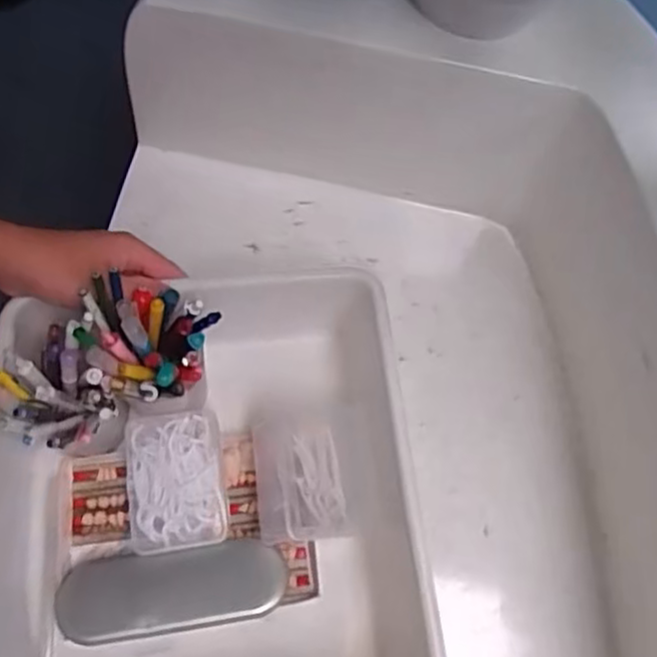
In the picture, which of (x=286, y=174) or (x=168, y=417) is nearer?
(x=168, y=417)

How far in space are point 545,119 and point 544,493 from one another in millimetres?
329

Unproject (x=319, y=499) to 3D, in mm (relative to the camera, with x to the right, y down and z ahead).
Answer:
(-8, 140, 583)

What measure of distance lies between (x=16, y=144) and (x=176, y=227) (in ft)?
5.176

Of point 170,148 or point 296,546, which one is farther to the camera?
point 170,148

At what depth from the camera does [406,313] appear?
0.677m

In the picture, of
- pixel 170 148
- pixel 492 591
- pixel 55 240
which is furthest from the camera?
pixel 170 148

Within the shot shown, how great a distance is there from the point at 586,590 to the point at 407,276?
1.042 ft

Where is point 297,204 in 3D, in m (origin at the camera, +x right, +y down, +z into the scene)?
(-0.033, -0.131, 0.706)

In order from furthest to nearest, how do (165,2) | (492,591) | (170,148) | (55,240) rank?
(170,148), (492,591), (165,2), (55,240)

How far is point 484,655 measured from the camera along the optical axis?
578mm

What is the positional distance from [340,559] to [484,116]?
39.6cm

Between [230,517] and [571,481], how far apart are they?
0.304 m

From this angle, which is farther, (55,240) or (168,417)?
(168,417)

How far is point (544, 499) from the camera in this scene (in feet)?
2.066

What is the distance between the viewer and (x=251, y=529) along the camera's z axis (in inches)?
23.05

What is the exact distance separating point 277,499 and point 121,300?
20.5 centimetres

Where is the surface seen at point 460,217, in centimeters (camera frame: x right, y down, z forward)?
(13.9, -11.9, 71.8)

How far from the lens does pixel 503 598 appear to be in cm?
59.7

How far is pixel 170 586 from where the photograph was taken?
1.759 ft

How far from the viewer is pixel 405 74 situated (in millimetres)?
558

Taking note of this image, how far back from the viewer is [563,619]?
1.974ft

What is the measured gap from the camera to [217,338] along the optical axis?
0.625 meters
